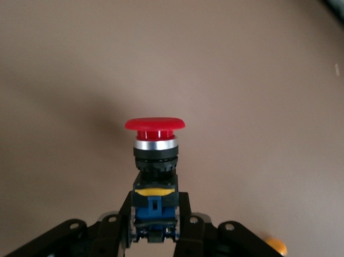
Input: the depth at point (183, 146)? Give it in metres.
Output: Point (183, 146) sits about 0.344 meters away.
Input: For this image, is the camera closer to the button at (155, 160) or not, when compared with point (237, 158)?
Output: Yep.
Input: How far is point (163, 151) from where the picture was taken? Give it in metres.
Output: Maybe 0.125 meters.
